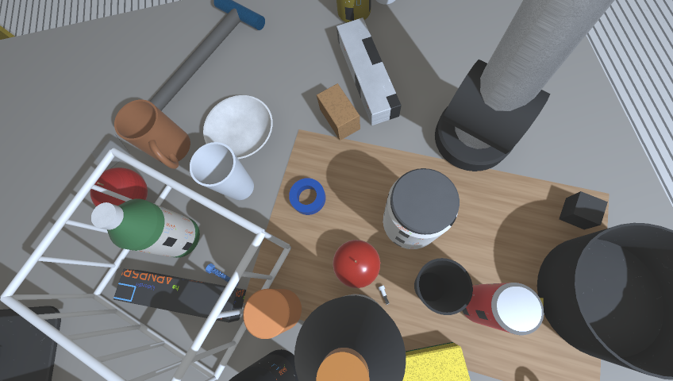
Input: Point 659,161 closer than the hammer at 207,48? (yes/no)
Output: no
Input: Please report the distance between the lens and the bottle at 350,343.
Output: The depth is 0.216m.
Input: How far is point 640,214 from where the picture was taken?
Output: Maybe 0.494m.
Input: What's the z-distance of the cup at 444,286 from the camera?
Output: That's 0.484m.
